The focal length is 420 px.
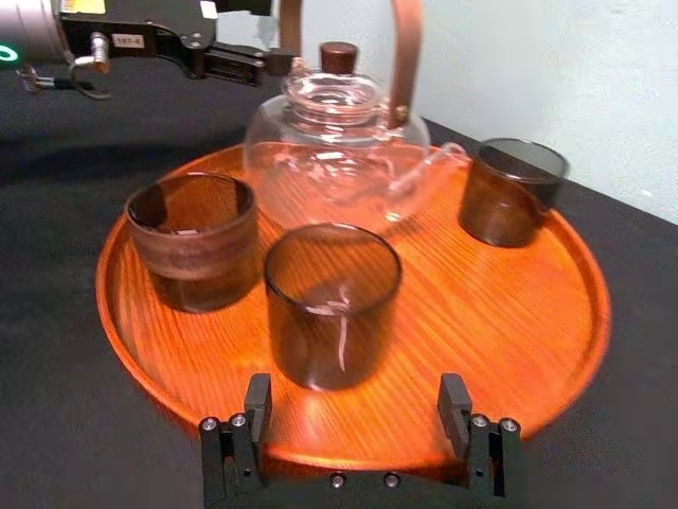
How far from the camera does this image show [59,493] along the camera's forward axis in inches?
6.76

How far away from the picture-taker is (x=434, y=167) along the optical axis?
26.2cm

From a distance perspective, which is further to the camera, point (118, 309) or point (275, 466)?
point (118, 309)

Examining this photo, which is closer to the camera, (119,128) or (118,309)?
(118,309)

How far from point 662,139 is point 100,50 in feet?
1.463

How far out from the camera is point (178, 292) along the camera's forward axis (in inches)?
9.06

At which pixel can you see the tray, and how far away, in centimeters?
(498, 308), 26.4 centimeters

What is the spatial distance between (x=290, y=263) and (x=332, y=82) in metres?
0.138

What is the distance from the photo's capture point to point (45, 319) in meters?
0.245

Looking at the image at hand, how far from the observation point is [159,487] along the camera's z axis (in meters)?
0.176

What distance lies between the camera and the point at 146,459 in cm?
18.4

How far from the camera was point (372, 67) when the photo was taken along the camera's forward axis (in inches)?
23.19

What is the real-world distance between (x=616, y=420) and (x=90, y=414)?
0.262 m

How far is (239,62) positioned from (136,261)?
15.3 centimetres

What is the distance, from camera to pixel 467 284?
28.0 centimetres

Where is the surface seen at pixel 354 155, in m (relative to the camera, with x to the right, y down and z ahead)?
(0.008, -0.068, 0.269)

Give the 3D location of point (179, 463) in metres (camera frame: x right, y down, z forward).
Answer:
(-0.072, 0.090, 0.183)
